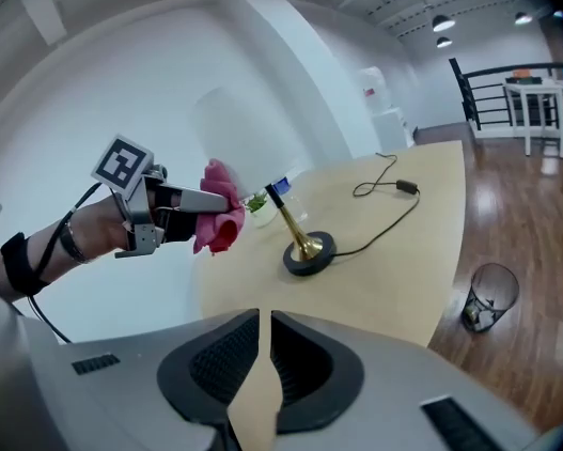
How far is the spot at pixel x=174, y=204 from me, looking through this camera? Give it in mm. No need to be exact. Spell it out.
one hundred eighty-four millimetres
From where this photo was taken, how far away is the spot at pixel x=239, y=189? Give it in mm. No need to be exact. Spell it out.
two hundred thirty-nine millimetres
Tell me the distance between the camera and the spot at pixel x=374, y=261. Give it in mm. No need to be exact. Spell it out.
two hundred seventy-six millimetres
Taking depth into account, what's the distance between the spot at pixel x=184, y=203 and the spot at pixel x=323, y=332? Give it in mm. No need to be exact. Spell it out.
two hundred six millimetres
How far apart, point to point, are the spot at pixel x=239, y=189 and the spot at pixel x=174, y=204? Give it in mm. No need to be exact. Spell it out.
ninety-seven millimetres
